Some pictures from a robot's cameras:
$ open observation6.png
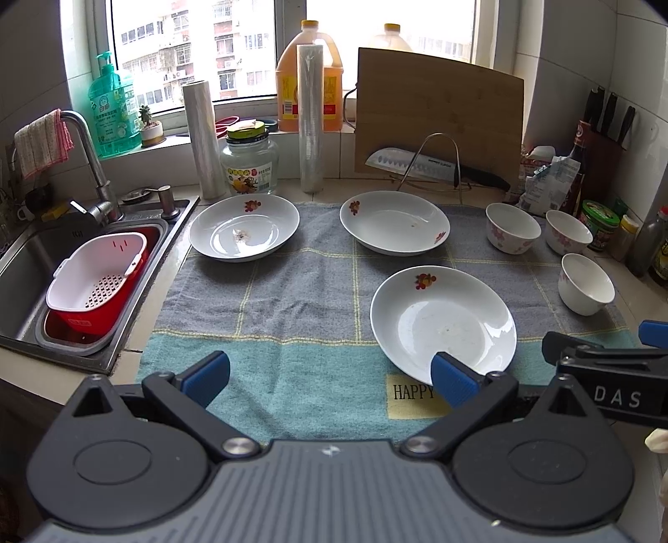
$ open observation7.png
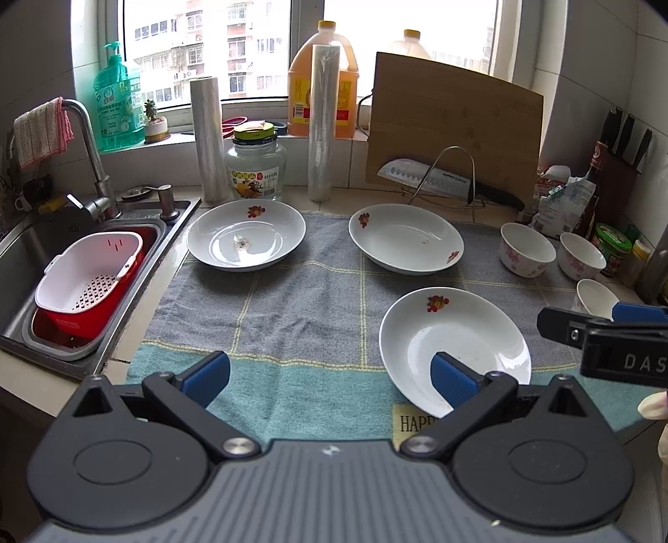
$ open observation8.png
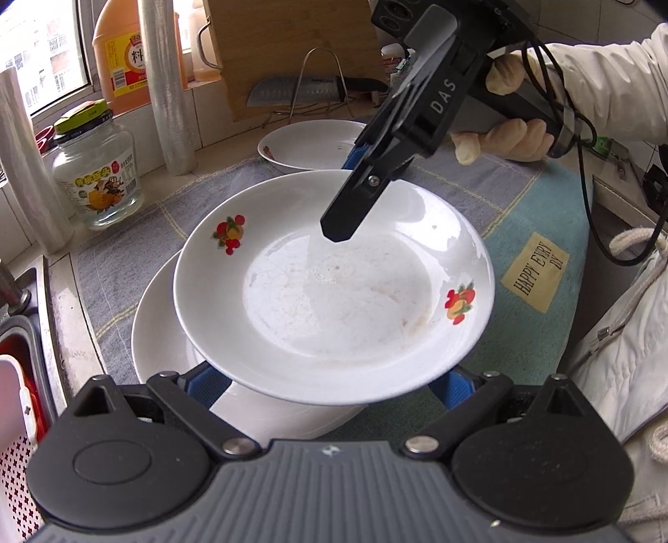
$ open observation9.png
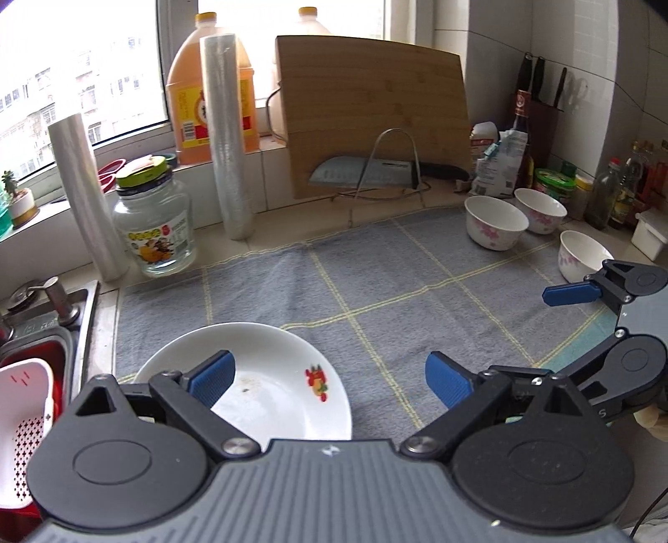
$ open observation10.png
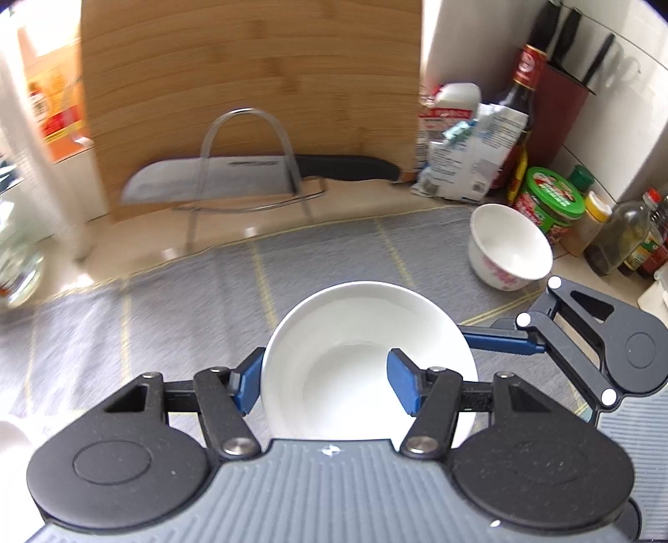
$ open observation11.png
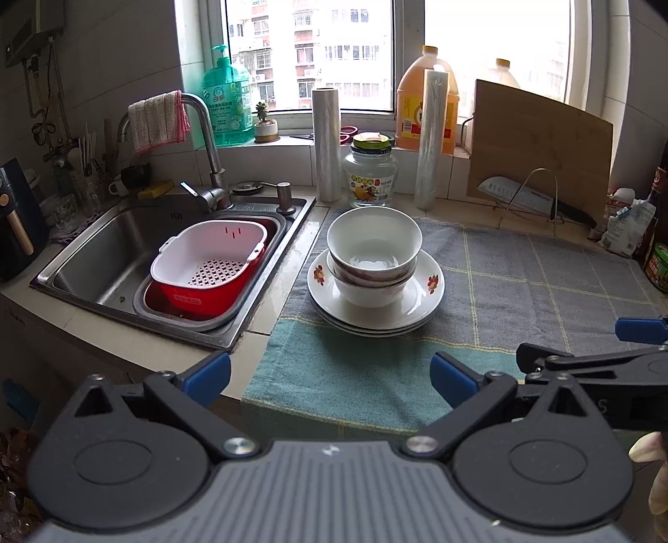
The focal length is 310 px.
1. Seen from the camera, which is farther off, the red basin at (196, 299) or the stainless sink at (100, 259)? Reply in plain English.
The stainless sink, by depth.
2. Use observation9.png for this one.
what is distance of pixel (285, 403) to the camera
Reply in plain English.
The camera is 23.5 centimeters from pixel (285, 403).
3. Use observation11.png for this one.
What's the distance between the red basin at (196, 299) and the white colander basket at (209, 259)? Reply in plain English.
Somewhere around 17.4 centimeters.
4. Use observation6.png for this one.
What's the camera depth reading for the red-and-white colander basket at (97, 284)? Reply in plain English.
It's about 50.4 centimeters away.
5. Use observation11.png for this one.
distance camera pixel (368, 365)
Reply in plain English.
35.2 centimeters from the camera.
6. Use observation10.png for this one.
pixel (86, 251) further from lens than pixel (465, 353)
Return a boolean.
true
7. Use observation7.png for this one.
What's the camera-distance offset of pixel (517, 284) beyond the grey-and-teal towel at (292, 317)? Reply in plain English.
Roughly 7.0 centimeters farther from the camera.
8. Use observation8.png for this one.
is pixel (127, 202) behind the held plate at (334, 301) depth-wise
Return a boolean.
true
